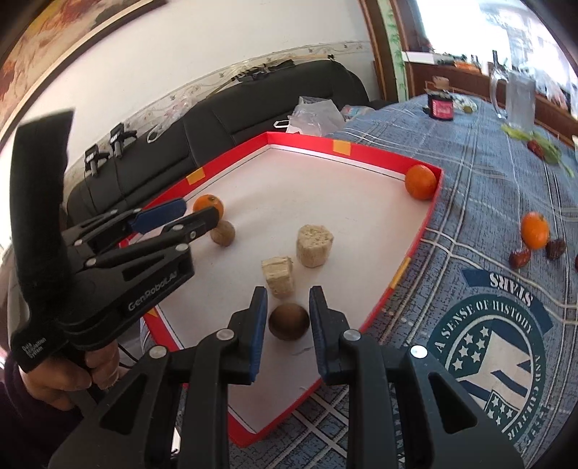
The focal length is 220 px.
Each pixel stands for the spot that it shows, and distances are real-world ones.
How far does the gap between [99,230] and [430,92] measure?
0.548 m

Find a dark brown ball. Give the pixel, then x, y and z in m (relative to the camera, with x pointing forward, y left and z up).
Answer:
(289, 321), at (0.111, -0.002, -0.044)

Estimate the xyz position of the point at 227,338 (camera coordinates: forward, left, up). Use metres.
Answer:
(0.075, 0.022, -0.037)

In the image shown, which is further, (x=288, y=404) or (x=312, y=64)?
(x=312, y=64)

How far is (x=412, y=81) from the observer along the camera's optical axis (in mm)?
884

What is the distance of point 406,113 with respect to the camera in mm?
346

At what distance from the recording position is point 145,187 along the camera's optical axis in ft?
2.870

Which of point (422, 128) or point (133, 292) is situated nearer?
point (133, 292)

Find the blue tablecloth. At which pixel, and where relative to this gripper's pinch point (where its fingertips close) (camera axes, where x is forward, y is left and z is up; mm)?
[470,202], offset (38, -186, 73)

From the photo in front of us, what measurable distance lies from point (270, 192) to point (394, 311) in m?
0.175

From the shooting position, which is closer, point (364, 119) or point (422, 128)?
point (422, 128)

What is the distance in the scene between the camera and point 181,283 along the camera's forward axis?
0.103m

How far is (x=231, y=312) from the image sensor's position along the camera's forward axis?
0.148m

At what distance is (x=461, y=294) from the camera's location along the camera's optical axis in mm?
115

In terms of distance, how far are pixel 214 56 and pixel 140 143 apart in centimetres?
62.8

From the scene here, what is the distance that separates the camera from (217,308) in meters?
0.151

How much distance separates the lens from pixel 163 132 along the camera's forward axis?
2.712 feet

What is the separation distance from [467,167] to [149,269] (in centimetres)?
33.2

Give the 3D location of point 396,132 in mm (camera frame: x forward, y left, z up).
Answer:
(300, -179, 173)
